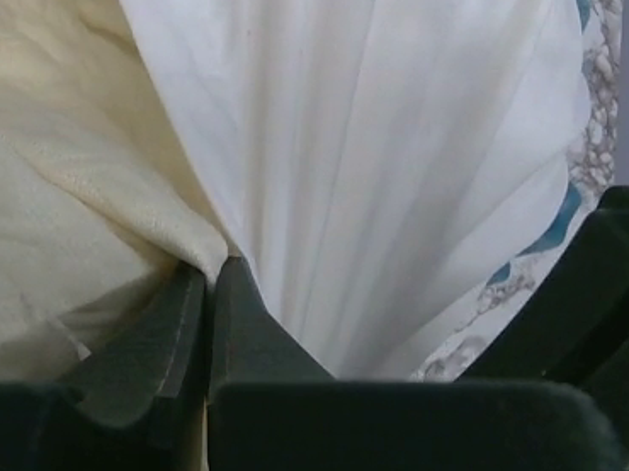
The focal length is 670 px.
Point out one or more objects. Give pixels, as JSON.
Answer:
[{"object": "pillowcase", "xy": [378, 26]}]

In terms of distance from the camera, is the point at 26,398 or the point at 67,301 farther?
the point at 67,301

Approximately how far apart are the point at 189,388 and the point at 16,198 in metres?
0.053

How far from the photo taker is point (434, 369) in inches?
20.21

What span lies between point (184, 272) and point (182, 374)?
0.048 metres

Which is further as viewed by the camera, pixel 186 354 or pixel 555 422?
pixel 186 354

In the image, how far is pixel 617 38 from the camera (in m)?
0.680

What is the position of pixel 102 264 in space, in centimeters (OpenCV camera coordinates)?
(-3.9, 0.5, 12.0)

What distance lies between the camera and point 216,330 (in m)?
0.101

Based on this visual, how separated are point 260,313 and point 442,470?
77 millimetres

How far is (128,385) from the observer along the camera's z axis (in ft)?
0.257

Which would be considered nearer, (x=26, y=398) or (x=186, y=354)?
(x=26, y=398)

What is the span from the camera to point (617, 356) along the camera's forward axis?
14.4 centimetres

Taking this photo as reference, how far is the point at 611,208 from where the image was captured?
0.158 m

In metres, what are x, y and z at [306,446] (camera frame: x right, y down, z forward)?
(0.000, 0.010, 0.032)

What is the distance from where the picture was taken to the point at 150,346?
0.092m

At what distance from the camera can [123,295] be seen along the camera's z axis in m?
0.124

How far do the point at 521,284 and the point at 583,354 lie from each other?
44.4 centimetres
